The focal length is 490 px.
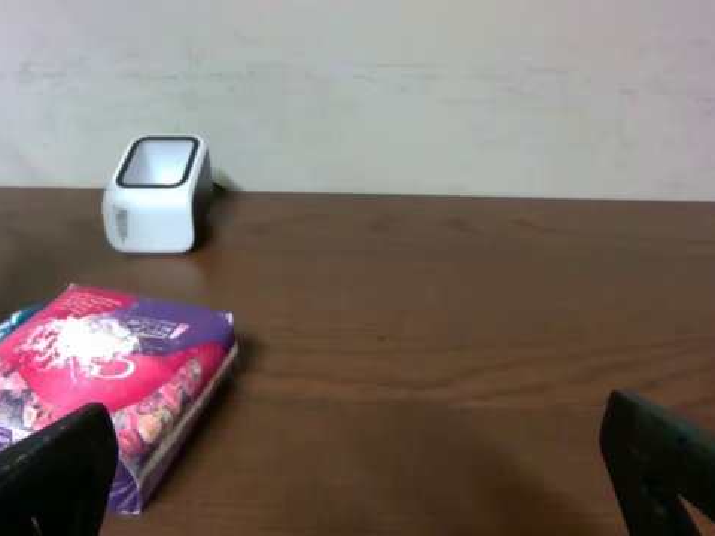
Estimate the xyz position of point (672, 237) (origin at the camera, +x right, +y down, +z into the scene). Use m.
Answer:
(0.343, -0.033, 0.529)

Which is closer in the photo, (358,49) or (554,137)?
(358,49)

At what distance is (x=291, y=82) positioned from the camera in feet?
1.811

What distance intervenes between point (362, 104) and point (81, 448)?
0.532 metres

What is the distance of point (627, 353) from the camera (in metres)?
0.365

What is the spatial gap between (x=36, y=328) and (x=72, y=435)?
9.70 inches

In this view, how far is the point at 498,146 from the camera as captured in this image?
58.3 cm

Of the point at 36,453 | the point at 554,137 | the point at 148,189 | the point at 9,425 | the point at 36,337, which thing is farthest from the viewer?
the point at 554,137

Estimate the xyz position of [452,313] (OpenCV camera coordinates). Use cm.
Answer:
(7.9, 3.8, 40.7)

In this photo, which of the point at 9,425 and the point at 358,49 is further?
the point at 358,49

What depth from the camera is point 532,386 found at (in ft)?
1.105

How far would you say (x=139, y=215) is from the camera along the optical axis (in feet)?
1.505

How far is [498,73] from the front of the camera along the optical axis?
54.2 cm

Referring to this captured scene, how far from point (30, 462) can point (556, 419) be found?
1.005 feet

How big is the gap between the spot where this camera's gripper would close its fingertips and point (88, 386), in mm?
207

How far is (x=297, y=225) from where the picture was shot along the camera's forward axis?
542 mm

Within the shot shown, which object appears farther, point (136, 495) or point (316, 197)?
point (316, 197)

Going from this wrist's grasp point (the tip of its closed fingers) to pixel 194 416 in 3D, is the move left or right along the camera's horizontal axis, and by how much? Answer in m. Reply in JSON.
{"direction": "left", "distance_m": 0.091}

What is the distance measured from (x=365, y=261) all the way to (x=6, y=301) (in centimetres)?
32.4

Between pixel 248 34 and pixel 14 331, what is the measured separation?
1.275 feet

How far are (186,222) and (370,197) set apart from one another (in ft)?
0.778

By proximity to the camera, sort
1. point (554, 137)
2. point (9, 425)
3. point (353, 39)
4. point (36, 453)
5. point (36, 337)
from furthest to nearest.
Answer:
point (554, 137)
point (353, 39)
point (36, 337)
point (9, 425)
point (36, 453)

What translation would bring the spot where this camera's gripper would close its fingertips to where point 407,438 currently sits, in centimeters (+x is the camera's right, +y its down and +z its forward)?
(3.3, 7.0, 20.3)

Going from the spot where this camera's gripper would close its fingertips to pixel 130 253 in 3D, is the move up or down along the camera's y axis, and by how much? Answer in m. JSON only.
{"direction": "up", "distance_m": 0.049}

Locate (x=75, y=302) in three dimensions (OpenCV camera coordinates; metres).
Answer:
(-0.184, 0.023, 0.311)

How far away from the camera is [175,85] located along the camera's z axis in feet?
1.828

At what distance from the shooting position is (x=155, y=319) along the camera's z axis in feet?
0.988
